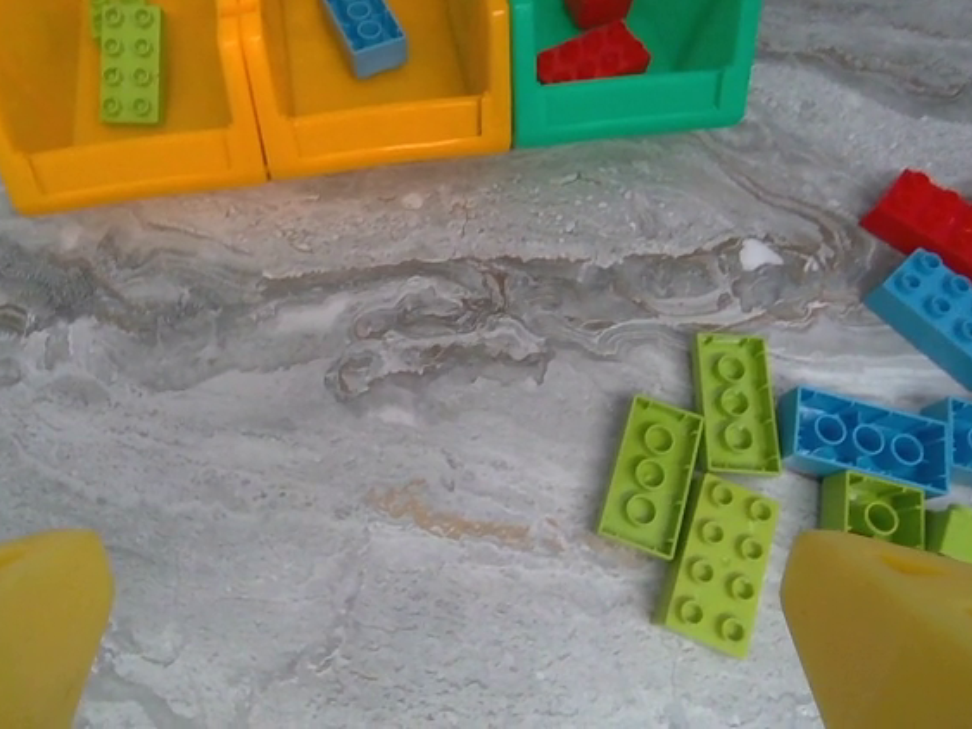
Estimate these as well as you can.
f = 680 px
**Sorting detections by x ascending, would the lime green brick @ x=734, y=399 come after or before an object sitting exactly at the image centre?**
after

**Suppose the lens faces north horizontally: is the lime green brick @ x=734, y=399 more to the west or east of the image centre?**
east

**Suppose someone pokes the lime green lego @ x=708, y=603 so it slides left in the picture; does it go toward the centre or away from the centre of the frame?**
toward the centre

